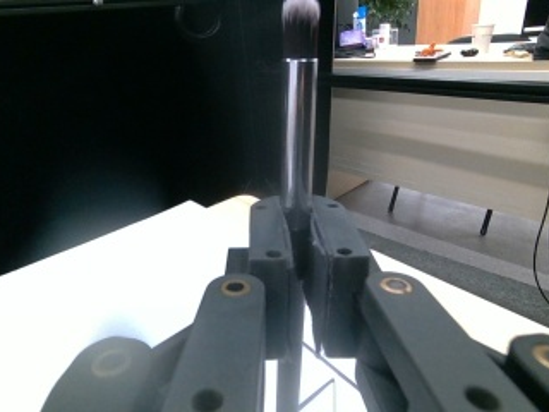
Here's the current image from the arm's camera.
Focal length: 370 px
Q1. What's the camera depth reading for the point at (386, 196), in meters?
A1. 1.96 metres

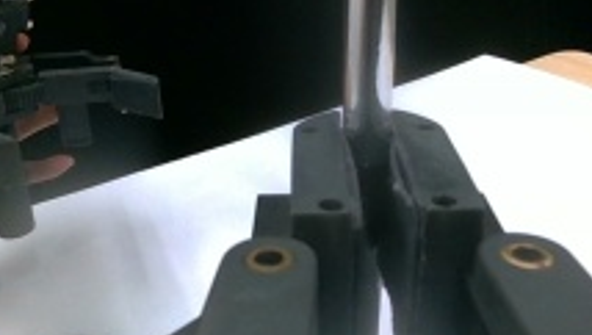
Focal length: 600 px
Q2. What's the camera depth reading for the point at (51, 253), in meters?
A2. 0.43 metres

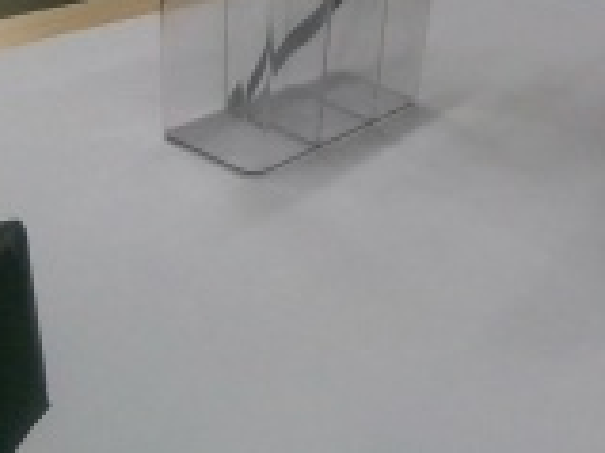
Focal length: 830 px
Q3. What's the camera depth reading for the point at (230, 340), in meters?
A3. 0.26 metres

